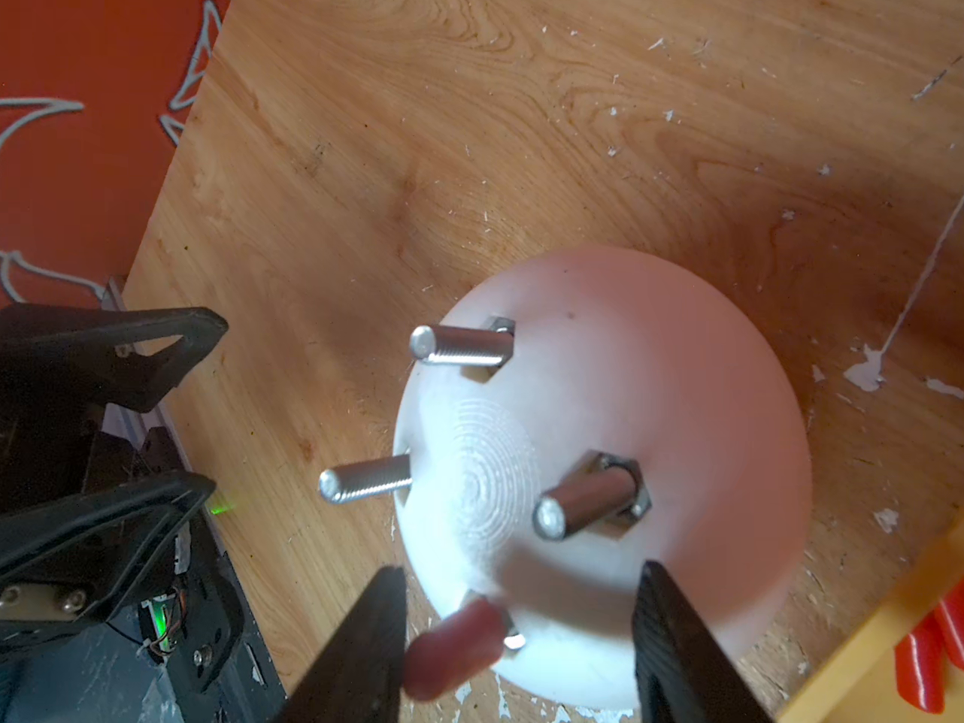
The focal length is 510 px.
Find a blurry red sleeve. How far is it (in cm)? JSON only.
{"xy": [449, 647], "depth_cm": 9.4}
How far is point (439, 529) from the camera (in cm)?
11.4
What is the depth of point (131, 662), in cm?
43.6
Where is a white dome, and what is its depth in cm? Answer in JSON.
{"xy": [674, 410], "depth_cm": 10.5}
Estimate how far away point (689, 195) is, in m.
0.21
